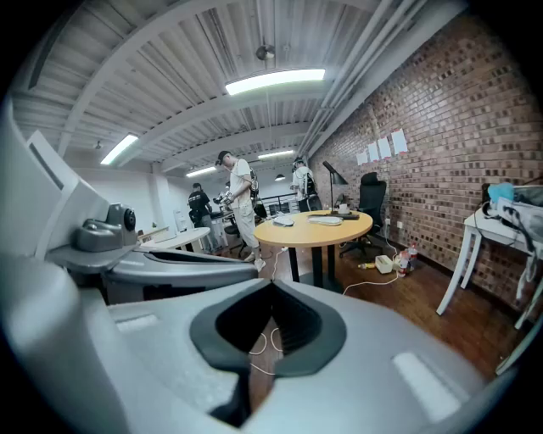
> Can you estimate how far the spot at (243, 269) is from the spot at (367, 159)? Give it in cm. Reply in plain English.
As the crow flies, the spot at (367, 159) to the spot at (243, 269) is 273 cm.
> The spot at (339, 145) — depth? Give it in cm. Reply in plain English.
The spot at (339, 145) has a depth from the camera of 272 cm.
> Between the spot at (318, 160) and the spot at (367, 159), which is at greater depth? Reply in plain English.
Between the spot at (318, 160) and the spot at (367, 159), the object deeper in the scene is the spot at (318, 160).
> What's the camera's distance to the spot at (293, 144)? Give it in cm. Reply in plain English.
The spot at (293, 144) sits 496 cm from the camera.
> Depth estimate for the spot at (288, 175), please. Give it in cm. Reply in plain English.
Seen from the camera, the spot at (288, 175) lies at a depth of 523 cm.
